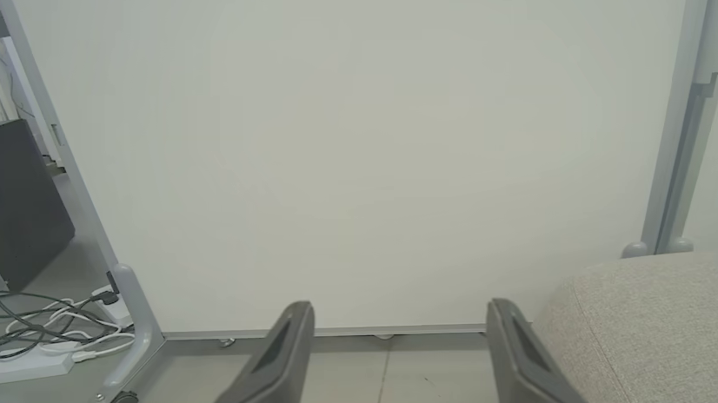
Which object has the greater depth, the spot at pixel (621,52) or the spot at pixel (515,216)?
spot at pixel (515,216)
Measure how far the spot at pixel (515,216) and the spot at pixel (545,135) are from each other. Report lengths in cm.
14.1
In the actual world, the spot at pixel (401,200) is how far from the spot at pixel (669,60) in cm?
44.0
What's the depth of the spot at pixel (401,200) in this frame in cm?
71.9
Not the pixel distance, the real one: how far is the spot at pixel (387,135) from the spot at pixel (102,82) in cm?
44.8
